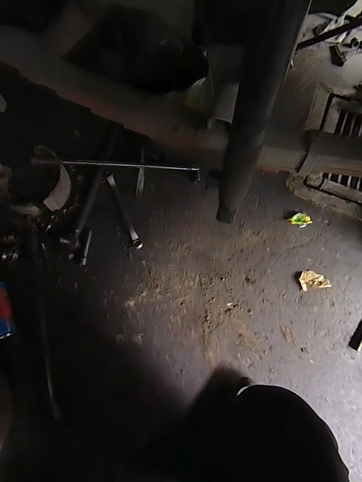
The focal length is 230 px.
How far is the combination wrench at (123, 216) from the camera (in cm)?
79.3
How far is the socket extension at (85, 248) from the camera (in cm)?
74.4
